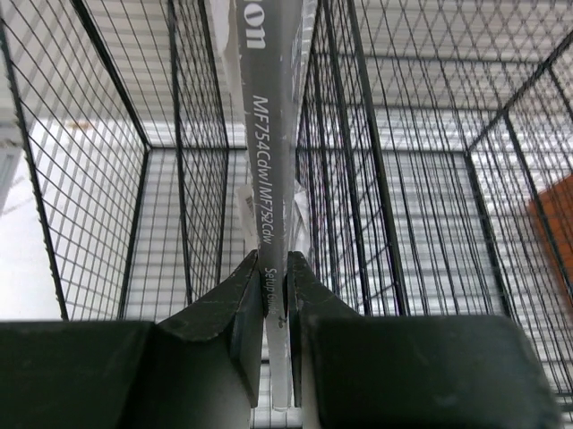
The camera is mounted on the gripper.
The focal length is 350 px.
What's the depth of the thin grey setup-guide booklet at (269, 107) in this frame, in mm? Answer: 82
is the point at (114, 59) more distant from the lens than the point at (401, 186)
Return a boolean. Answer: False
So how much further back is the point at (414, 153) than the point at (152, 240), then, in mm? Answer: 62
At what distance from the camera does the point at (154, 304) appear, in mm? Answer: 348
